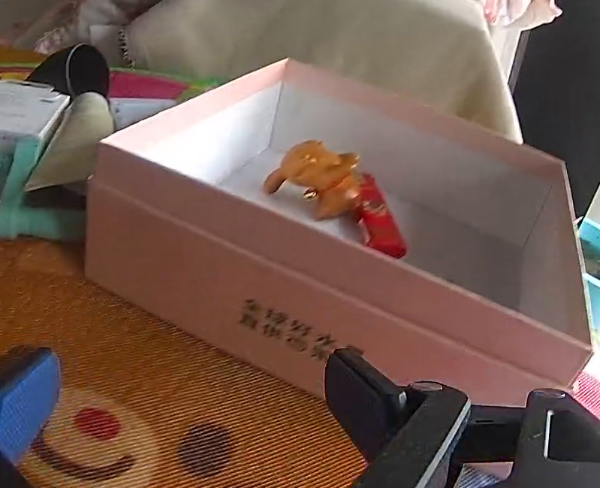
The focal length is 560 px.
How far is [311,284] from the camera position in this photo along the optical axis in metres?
0.189

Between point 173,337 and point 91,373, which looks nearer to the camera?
point 91,373

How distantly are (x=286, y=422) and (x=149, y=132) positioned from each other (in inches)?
5.16

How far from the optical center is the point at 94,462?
164 millimetres

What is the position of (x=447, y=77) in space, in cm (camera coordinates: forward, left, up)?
(43.7, -12.5, 13.3)

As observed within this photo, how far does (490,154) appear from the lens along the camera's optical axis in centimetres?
33.5

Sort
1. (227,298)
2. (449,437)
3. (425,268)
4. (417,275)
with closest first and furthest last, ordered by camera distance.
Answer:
(449,437), (417,275), (227,298), (425,268)

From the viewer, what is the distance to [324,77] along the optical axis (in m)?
0.353

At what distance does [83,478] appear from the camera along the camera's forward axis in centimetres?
15.7

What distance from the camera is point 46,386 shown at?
109 millimetres

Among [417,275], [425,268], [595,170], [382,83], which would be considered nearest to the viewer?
[417,275]

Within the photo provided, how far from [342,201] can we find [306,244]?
5.27 inches

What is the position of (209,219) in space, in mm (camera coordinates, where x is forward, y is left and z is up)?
(194, 32, 9)

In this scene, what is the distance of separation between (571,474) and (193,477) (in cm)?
13.4

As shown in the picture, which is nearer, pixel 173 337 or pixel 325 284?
pixel 325 284

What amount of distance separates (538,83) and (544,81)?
0.035ft

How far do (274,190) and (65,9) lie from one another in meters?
0.575

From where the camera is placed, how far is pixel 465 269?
12.55 inches

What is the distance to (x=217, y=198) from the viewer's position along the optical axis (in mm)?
189

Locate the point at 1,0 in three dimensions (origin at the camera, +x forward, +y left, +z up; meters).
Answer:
(0.837, 0.523, 0.445)

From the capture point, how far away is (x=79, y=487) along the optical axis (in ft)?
0.506

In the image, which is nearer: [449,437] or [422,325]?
[449,437]

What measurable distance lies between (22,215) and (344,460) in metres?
0.176
